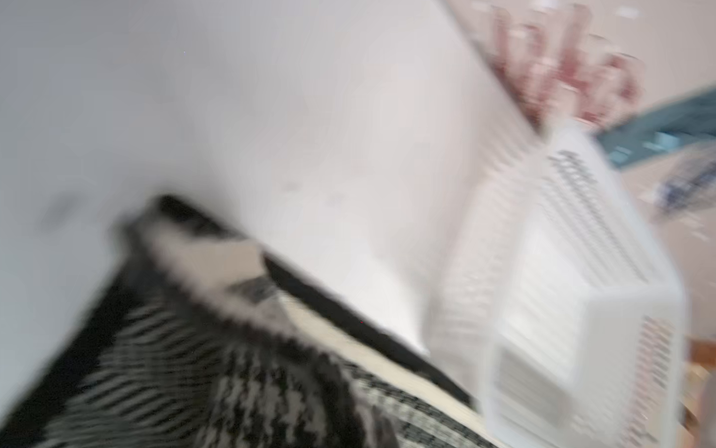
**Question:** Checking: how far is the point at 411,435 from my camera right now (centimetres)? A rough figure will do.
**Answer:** The point at 411,435 sits about 30 centimetres away.

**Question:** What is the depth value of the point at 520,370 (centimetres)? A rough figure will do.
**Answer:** 39 centimetres.

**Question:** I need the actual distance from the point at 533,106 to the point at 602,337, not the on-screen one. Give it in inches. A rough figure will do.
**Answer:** It's about 13 inches.

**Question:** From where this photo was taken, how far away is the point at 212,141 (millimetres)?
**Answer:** The camera is 245 millimetres from the point at 212,141.

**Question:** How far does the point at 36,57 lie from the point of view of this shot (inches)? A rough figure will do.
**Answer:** 8 inches from the camera.

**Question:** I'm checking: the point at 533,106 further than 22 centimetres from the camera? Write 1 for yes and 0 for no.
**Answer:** 1

